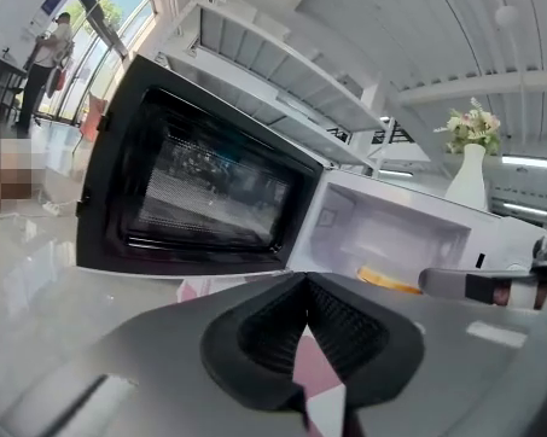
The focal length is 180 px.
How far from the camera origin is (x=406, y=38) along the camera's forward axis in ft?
3.25

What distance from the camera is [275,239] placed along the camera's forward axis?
0.35 m

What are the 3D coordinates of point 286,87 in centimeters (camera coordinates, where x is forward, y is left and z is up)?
(146.3, -8.8, 124.0)

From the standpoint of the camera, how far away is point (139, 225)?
0.20 meters

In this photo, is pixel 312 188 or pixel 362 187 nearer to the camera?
pixel 362 187

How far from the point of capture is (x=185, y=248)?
0.817 feet

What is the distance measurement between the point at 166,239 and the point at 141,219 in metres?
0.04

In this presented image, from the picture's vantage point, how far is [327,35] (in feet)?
4.43

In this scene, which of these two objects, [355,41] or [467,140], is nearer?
[467,140]

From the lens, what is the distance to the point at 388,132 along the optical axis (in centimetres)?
139.7

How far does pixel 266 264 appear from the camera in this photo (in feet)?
1.15

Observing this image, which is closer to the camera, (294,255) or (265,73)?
(294,255)

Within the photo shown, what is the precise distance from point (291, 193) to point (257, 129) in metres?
0.14

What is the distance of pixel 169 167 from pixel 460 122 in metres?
0.61

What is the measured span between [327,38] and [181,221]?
2.40 metres

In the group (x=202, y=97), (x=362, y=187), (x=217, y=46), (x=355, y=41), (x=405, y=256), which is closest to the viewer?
(x=202, y=97)

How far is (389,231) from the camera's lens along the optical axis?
49.1 cm

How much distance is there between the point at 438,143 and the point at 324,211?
3975 mm

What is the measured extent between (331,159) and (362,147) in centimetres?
40.3

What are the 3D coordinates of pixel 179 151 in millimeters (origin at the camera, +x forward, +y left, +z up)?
(196, 112, 73)

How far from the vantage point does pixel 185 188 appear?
22.2 cm

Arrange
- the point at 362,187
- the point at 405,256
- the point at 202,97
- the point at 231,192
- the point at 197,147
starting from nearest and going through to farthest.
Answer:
the point at 202,97 < the point at 197,147 < the point at 231,192 < the point at 362,187 < the point at 405,256

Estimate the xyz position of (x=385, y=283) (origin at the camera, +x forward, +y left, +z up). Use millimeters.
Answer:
(291, -196, -125)
